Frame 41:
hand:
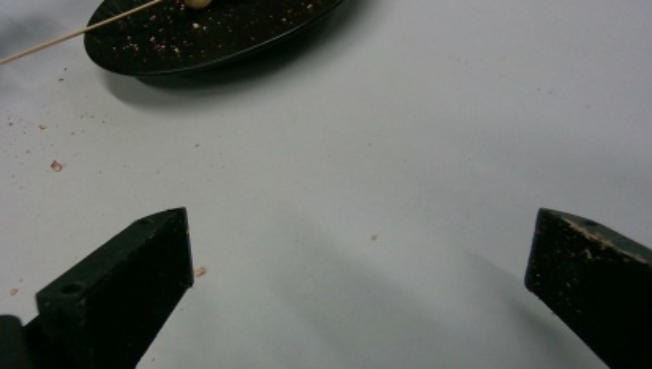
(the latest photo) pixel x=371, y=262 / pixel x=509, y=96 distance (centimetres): 10.0
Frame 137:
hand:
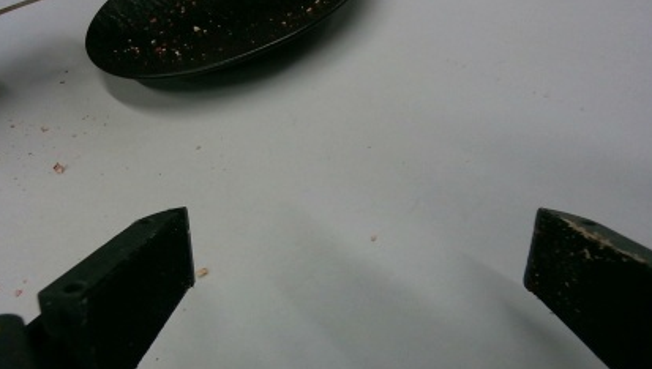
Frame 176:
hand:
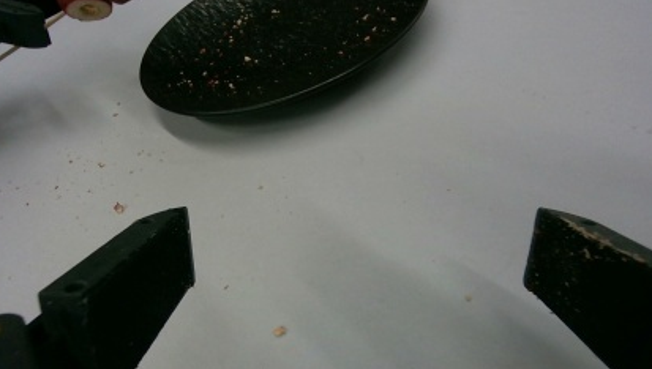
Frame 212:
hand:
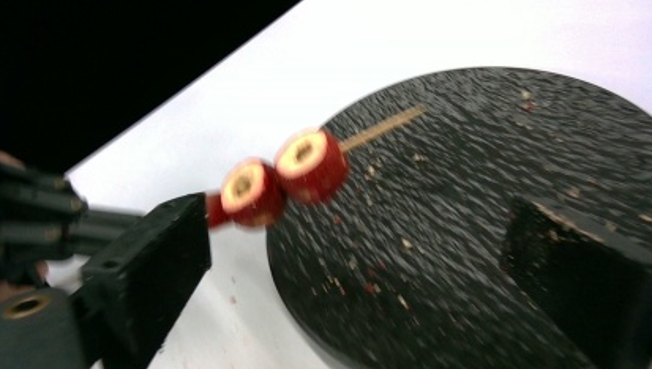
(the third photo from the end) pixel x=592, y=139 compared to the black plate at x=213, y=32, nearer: pixel x=592, y=139
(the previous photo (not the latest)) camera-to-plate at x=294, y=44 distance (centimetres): 23.4
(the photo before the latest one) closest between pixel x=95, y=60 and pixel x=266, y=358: pixel x=266, y=358
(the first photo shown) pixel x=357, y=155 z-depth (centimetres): 15.2
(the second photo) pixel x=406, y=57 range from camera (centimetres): 18.9
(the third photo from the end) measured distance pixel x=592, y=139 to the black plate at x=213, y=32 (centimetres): 22.3
